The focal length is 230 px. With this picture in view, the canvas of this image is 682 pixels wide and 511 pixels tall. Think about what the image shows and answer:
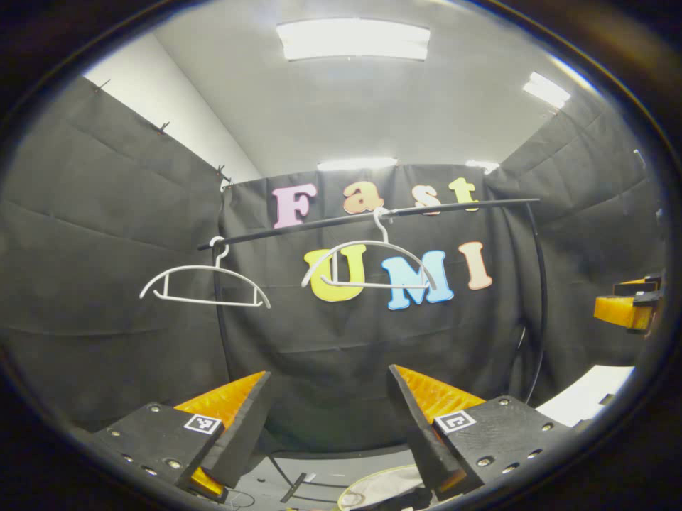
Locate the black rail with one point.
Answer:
[369, 216]

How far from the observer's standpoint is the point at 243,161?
2.279 m

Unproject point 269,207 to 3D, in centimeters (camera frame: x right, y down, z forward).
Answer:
(-45.9, -35.5, 139.2)

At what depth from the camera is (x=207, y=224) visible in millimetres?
1220

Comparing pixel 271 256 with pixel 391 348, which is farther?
pixel 271 256

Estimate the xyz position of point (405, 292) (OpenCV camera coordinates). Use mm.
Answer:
(324, 211, 1095)

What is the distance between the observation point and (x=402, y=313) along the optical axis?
1063 mm

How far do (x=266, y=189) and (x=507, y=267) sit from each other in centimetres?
163.4

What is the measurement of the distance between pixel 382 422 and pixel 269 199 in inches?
66.44

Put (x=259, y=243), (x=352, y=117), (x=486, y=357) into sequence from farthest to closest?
(x=352, y=117), (x=259, y=243), (x=486, y=357)

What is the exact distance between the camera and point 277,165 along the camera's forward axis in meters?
2.722

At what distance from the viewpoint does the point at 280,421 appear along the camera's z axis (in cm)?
91.0

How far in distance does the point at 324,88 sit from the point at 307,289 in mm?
2017

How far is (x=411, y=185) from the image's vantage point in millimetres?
1339

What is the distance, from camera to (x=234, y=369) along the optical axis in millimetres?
992

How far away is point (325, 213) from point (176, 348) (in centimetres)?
114.7

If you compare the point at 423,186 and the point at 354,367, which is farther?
the point at 423,186

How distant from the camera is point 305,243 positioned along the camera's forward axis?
1.272 meters
